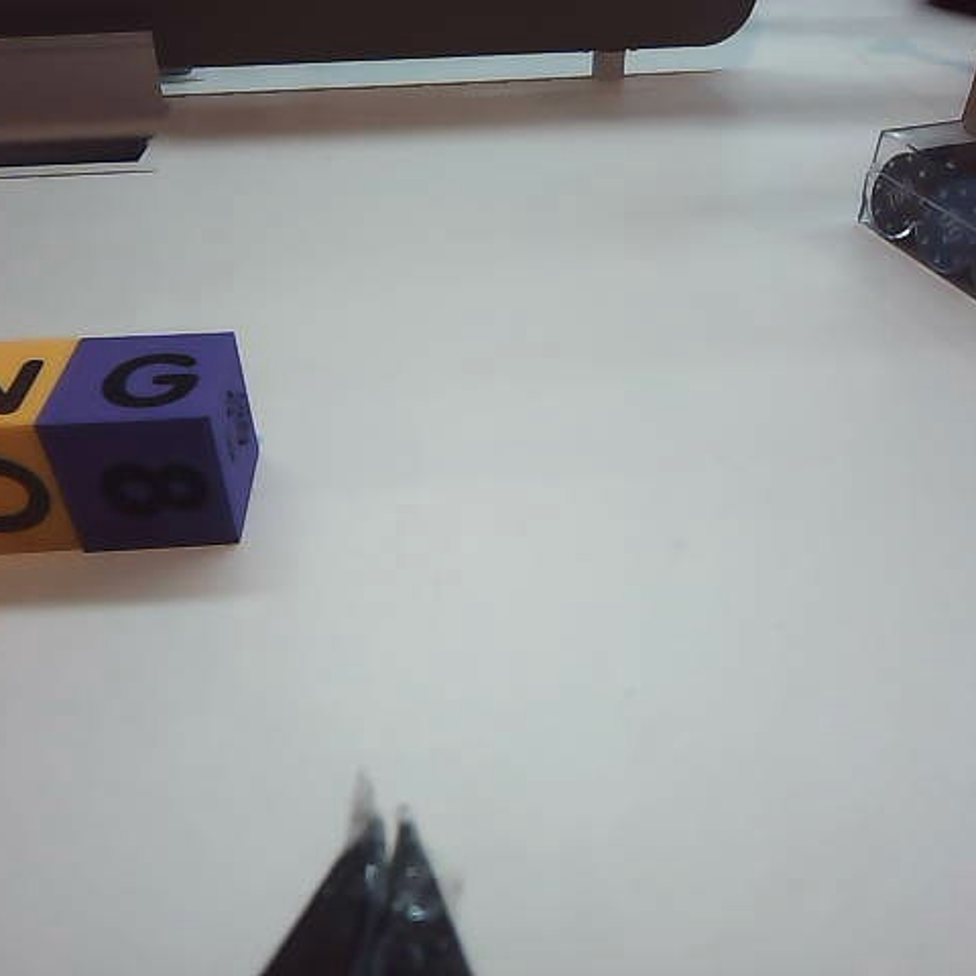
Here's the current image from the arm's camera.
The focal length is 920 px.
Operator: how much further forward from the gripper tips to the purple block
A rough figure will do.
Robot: Roughly 0.18 metres
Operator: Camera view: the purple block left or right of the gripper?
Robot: Left
